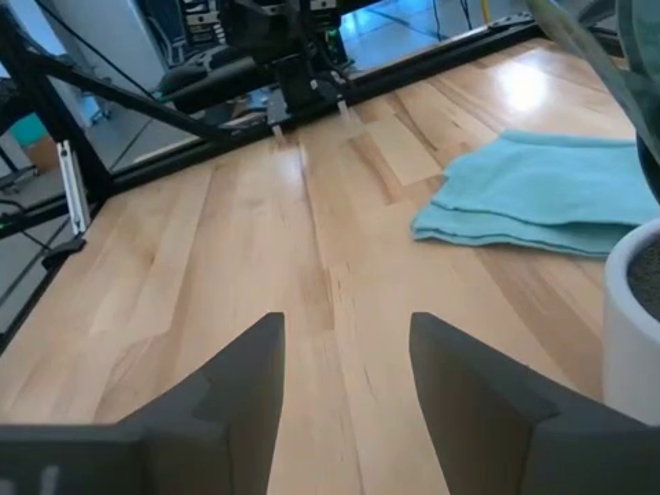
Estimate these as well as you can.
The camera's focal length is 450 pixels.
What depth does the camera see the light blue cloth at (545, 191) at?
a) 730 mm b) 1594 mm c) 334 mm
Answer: c)
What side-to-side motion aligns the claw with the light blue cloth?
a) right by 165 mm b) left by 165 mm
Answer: a)
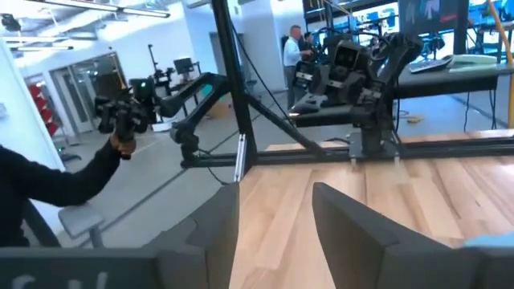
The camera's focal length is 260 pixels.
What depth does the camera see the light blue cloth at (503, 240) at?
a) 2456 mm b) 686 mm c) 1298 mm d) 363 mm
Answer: d)
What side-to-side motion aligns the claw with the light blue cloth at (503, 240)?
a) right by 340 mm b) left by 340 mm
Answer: a)
